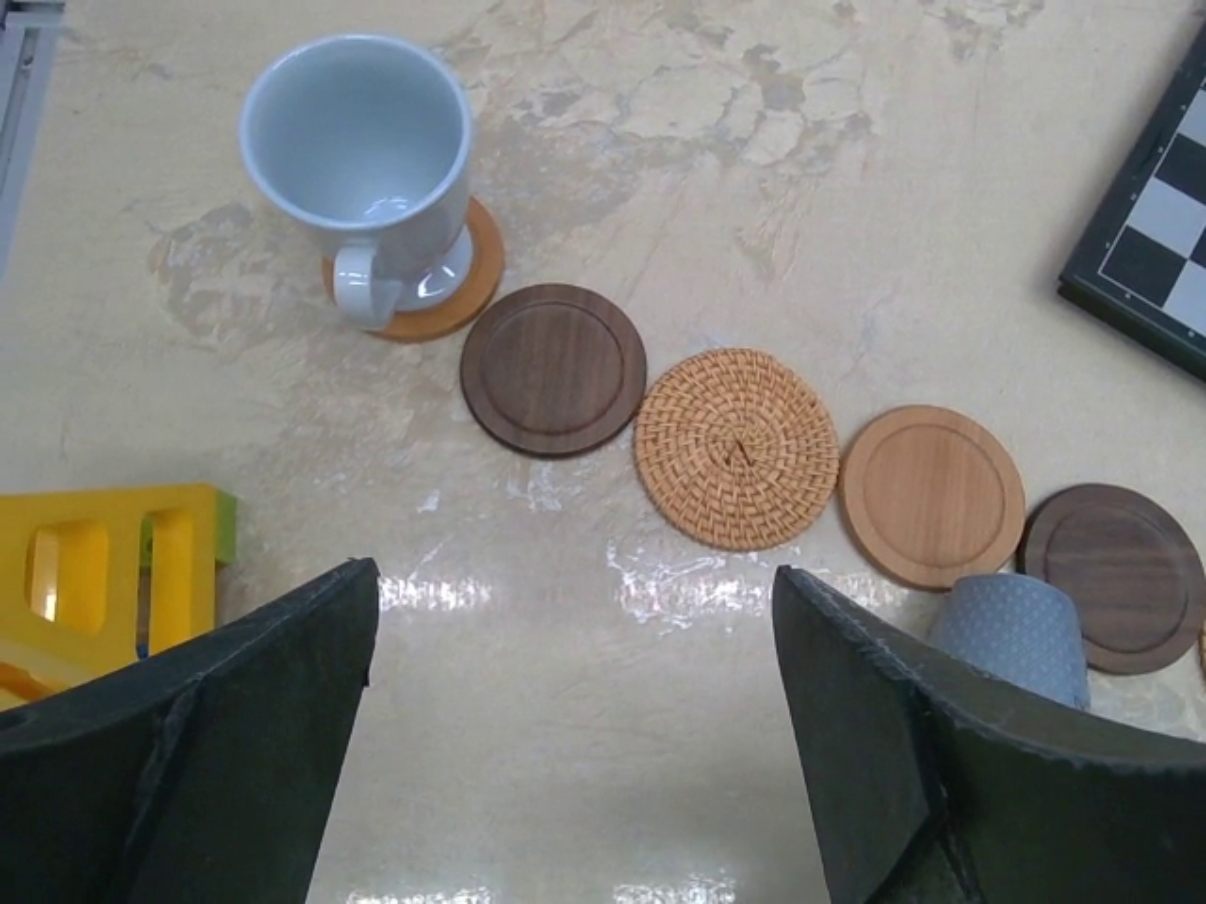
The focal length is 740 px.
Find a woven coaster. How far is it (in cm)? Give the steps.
Location: (735, 437)
Edge pixels: (662, 377), (810, 525)
Apparent size = √((810 − 662)² + (525 − 377)²) = 209 px
Physical size ≈ 9.9 cm
Distance from the camera = focal length × physical size / apparent size = 740 × 9.9 / 209 = 35.1 cm
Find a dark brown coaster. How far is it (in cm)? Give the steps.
Location: (554, 356)
Edge pixels: (462, 371), (645, 371)
Apparent size = 645 − 462 = 183 px
Physical size ≈ 8.8 cm
Distance from the camera = focal length × physical size / apparent size = 740 × 8.8 / 183 = 35.6 cm
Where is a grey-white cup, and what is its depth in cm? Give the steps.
Location: (358, 121)
Edge pixels: (299, 48), (459, 283)
Apparent size = √((459 − 299)² + (283 − 48)²) = 284 px
Physical size ≈ 11.7 cm
Distance from the camera = focal length × physical size / apparent size = 740 × 11.7 / 284 = 30.5 cm
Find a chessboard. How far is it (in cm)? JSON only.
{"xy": [1137, 268], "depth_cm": 37.0}
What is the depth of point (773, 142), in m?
0.404
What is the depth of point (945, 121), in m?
0.414
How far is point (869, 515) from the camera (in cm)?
34.4
